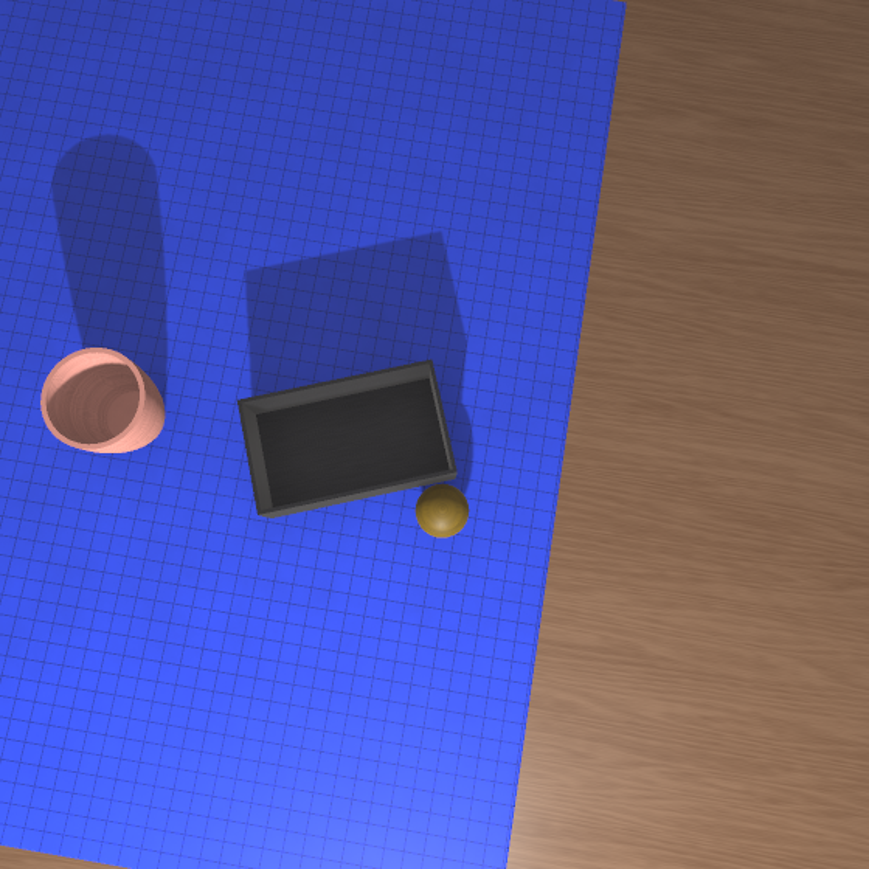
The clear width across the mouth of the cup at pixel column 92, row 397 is 8.9 centimetres.
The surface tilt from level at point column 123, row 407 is 1 degree.
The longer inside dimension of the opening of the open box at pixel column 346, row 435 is 19.1 centimetres.
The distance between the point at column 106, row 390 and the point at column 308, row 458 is 22.4 centimetres.
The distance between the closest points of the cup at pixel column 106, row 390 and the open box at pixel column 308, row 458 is 7.9 centimetres.
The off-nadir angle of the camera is 9 degrees.
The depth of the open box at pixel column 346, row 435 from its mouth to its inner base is 6.2 centimetres.
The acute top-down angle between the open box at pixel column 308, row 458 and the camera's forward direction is 77 degrees.
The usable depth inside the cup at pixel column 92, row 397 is 10.0 centimetres.
